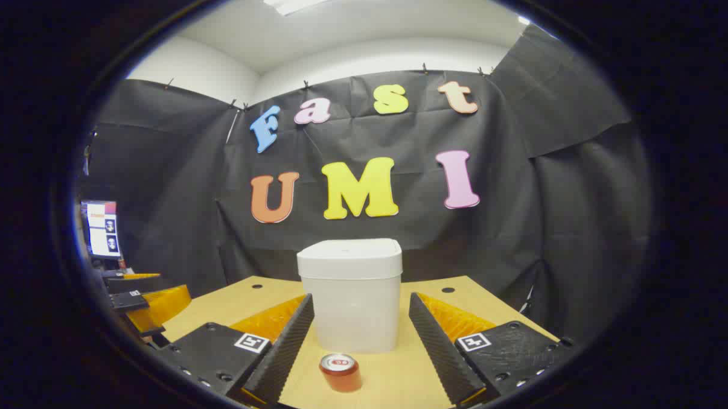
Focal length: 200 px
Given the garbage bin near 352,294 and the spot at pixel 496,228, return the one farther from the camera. That would be the spot at pixel 496,228.
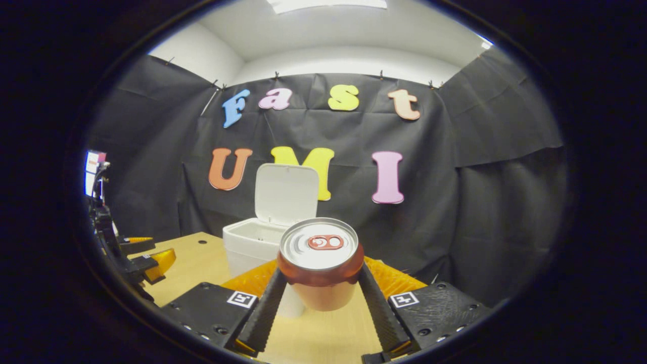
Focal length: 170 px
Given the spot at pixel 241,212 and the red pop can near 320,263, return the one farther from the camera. That would be the spot at pixel 241,212.
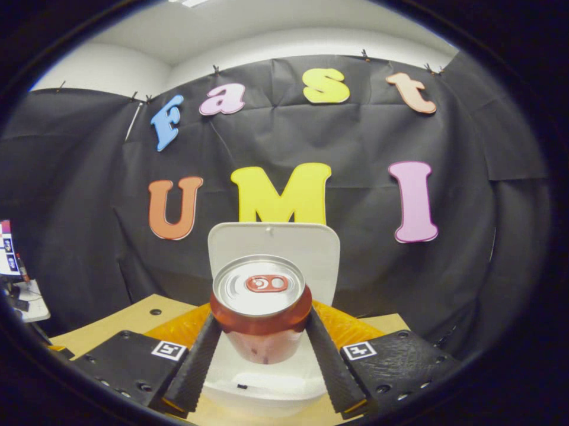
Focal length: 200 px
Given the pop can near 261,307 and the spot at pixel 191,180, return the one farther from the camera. That would be the spot at pixel 191,180.
